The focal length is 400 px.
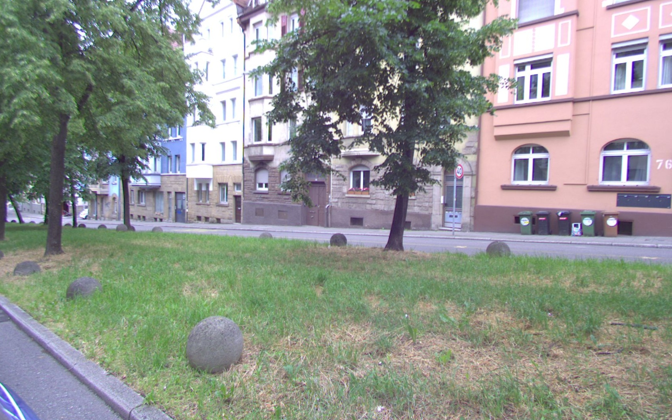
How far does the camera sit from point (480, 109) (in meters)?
7.41

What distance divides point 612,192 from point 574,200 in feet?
4.09

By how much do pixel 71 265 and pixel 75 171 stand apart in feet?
55.7

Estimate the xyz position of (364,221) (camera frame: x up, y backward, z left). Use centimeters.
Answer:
(-61, -2229, -157)

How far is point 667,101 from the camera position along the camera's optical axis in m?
13.6

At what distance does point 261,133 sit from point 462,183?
47.9 feet

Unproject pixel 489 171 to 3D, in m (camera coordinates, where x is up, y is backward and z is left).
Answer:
(1.65, -17.70, -6.74)

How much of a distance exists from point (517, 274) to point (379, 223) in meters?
15.5

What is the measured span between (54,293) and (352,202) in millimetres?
17500

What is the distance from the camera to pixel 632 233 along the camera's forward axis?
14.7 meters

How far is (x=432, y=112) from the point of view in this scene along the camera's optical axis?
25.1 ft

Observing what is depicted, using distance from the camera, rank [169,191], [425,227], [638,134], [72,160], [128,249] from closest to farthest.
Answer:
[128,249]
[638,134]
[425,227]
[72,160]
[169,191]

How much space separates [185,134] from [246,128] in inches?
364

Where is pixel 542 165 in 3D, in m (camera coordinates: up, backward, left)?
(1.83, -16.89, -8.65)

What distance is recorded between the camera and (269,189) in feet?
91.6

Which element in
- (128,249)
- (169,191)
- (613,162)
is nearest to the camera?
(128,249)

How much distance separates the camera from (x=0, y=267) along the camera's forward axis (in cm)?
1000

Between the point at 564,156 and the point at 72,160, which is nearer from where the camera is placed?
the point at 564,156

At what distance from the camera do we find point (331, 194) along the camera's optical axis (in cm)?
2407

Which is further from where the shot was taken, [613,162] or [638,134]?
[613,162]

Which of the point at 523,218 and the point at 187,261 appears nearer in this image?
the point at 187,261

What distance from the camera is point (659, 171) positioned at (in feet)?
45.4

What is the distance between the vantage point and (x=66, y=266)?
9.21 metres
